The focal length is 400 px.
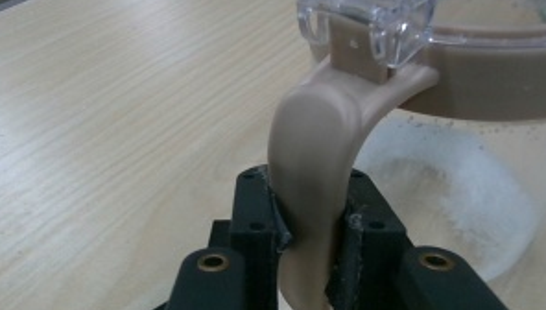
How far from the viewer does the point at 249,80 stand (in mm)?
241

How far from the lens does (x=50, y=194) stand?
0.188 m

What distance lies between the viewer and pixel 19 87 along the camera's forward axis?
0.871 feet

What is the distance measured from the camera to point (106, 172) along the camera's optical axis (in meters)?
0.195

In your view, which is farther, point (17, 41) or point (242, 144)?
point (17, 41)

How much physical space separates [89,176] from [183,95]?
7.3 cm

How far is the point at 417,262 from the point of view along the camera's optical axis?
2.64 inches

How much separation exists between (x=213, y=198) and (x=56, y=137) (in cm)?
10.8

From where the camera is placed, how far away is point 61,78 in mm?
268

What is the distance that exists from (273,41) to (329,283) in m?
0.217

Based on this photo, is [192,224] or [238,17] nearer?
[192,224]

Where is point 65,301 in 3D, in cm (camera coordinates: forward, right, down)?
(14.6, -7.7, 5.5)

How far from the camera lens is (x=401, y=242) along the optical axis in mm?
70

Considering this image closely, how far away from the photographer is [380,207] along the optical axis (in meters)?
0.079

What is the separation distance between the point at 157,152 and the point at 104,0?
231 millimetres

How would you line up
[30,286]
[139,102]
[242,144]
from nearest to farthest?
[30,286]
[242,144]
[139,102]

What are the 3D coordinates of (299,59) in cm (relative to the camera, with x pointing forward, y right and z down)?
(25.3, 1.7, -5.9)

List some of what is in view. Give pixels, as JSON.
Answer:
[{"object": "jar handle", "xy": [314, 178]}]
